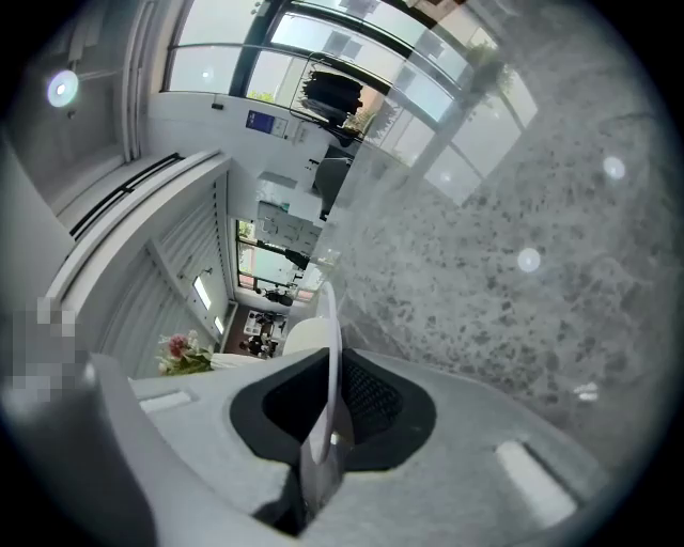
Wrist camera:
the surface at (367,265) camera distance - 152 millimetres
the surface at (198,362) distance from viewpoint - 340 millimetres
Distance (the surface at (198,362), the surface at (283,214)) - 2829 millimetres
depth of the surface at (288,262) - 4540 millimetres
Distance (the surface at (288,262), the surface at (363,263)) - 4627 millimetres
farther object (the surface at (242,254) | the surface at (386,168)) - the surface at (242,254)
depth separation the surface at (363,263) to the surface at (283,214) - 2625 millimetres
